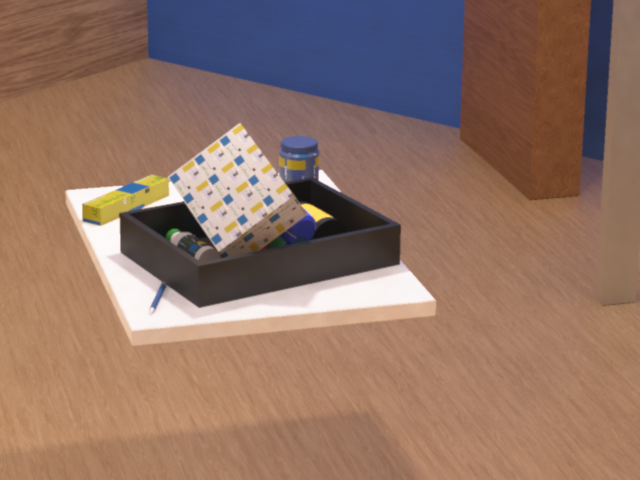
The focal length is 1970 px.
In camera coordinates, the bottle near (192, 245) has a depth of 3.43 meters.
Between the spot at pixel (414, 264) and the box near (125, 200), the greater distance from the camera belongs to the spot at pixel (414, 264).
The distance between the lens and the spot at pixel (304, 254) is 3.35 meters.
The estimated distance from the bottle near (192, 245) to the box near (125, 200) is 0.31 meters.
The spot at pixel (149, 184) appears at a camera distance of 3.75 meters.
